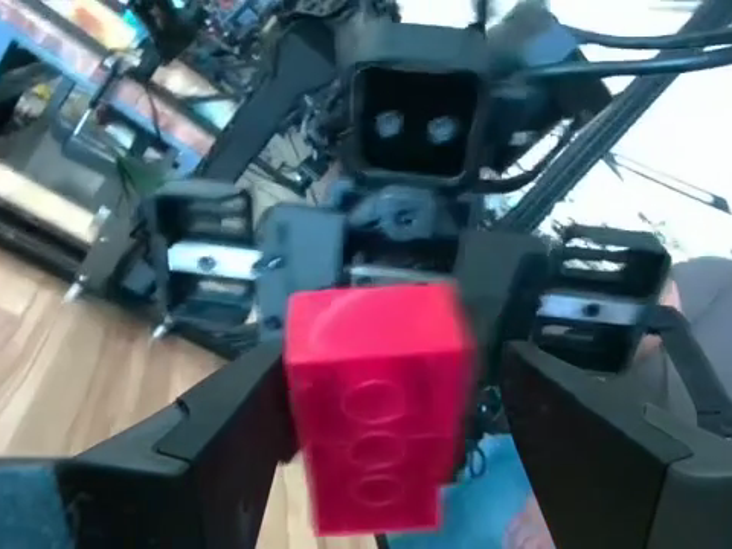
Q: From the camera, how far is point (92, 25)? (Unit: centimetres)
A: 152.7
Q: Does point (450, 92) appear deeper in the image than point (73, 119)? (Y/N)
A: N
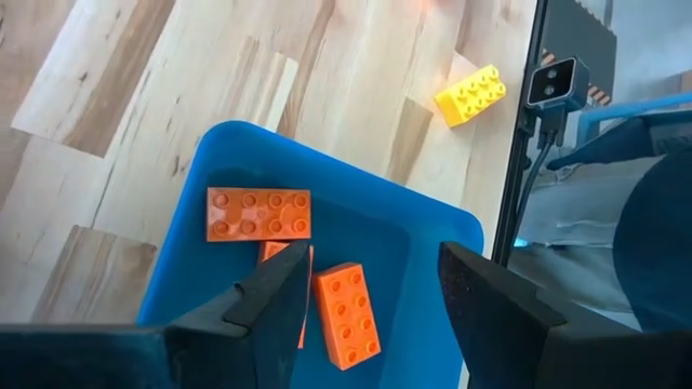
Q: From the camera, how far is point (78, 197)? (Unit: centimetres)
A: 19.4
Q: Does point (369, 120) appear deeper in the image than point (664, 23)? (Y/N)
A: N
